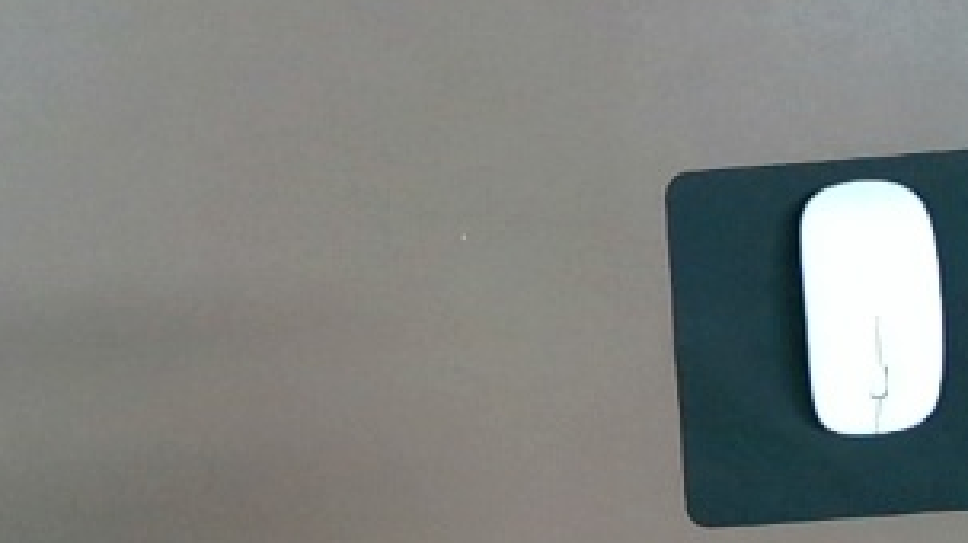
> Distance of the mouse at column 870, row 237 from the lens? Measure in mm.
around 534 millimeters
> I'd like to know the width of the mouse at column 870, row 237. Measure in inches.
around 2.3 inches
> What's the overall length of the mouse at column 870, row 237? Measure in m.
around 0.113 meters
